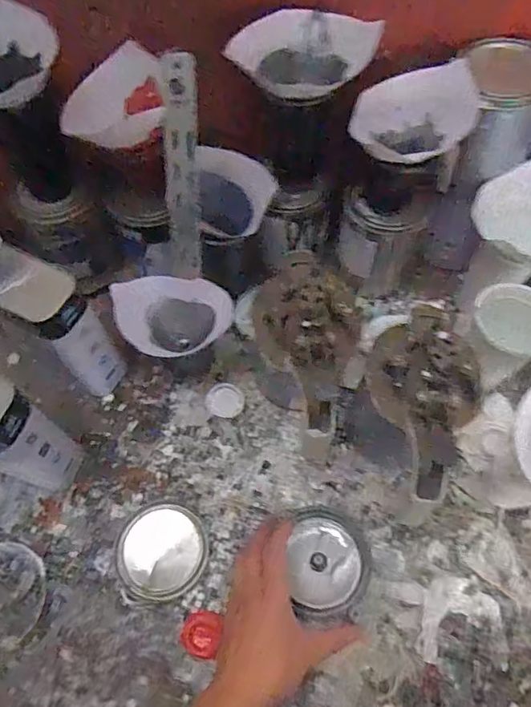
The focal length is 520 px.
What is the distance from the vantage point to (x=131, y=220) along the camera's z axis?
61.9cm

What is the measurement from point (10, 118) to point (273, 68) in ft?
0.844

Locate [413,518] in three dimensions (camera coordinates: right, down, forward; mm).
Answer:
(159, 177, 554)

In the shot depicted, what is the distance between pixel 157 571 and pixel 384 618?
23.5 cm

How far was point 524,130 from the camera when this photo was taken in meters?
0.559

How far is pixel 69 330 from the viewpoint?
0.518m

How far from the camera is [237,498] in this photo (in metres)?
0.573

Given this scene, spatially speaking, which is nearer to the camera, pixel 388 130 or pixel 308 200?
pixel 388 130

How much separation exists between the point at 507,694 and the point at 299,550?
0.236m

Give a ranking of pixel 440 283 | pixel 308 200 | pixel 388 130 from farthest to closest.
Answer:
1. pixel 440 283
2. pixel 308 200
3. pixel 388 130

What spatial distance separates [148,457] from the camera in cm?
59.8

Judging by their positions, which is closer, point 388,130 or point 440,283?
point 388,130

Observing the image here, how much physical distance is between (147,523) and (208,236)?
31.8cm

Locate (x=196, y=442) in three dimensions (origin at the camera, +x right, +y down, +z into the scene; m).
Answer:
(-0.082, 0.105, 0.607)

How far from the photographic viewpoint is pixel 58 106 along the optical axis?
0.522 metres

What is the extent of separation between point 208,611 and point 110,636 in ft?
0.323

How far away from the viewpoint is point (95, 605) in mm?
520

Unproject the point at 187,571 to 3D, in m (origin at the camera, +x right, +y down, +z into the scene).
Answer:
(-0.081, 0.228, 0.538)

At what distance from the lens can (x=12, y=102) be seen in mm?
489

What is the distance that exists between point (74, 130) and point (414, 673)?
0.630m

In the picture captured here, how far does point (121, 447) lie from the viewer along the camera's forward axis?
606 mm

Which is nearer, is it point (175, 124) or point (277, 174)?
point (175, 124)

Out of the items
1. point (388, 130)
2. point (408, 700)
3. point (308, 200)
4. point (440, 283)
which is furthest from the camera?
point (440, 283)
